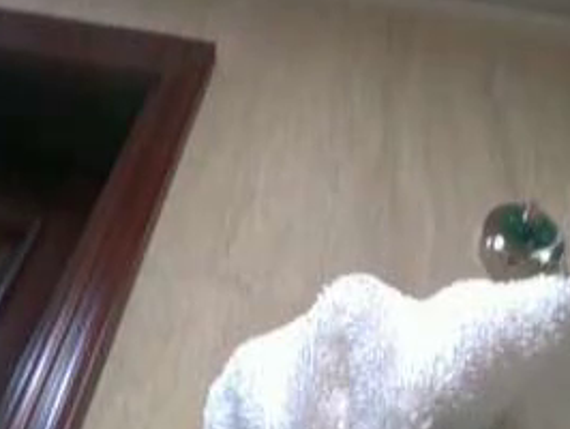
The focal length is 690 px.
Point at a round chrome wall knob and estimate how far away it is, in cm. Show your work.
Pixel: (523, 239)
Opposite edges: (481, 241), (562, 241)
Apparent span = 562 - 481 = 81 px
Actual span: about 8.9 cm
Distance from the camera = focal length * actual span / apparent span = 690 * 8.9 / 81 = 75.8 cm
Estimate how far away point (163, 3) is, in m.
1.103
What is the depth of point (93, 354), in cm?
63.5
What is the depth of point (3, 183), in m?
0.949
